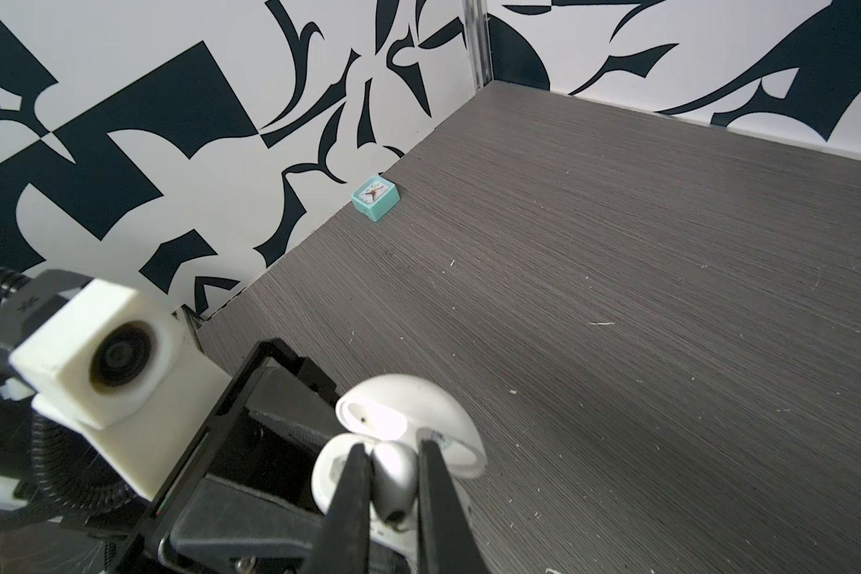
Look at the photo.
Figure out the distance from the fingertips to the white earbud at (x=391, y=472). 0.9 centimeters
